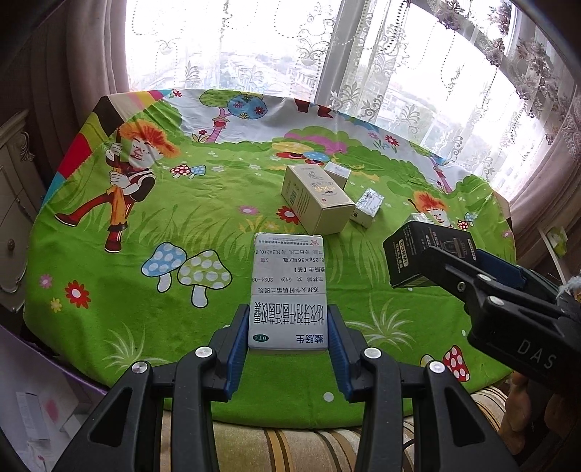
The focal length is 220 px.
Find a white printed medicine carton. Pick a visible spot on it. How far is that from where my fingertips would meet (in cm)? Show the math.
Where the fingertips would meet: pixel (286, 309), depth: about 13.1 cm
White printed medicine carton: pixel (291, 291), depth: about 11.5 cm
Forward = object depth - fingertip depth = 11.5 - 13.1 = -1.6 cm
Right of the fingertips: about 0.3 cm
Down from the fingertips: about -1.4 cm
Total distance = sqrt(forward^2 + right^2 + down^2) = sqrt((-1.6)^2 + 0.3^2 + (-1.4)^2) = 2.1 cm
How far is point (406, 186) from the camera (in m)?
0.437
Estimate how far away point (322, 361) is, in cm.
19.2
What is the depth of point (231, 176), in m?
0.334
